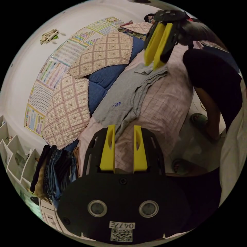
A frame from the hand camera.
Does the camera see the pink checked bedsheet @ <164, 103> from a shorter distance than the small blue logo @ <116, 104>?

Yep.

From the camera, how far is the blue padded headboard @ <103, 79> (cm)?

88.9 cm.

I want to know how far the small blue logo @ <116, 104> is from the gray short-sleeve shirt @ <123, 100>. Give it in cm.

7.2 cm.

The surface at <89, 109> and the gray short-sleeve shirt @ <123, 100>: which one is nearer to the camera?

The gray short-sleeve shirt @ <123, 100>.

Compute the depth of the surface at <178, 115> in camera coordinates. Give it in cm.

28.7 cm.

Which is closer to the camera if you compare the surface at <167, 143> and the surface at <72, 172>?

The surface at <167, 143>.

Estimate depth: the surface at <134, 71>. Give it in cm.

53.5 cm.

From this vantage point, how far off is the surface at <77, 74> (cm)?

79.2 cm.

